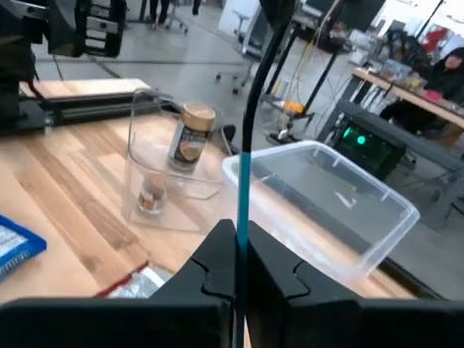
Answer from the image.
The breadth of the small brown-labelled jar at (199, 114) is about 5.5 cm.
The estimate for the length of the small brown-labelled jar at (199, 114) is 12.4 cm.
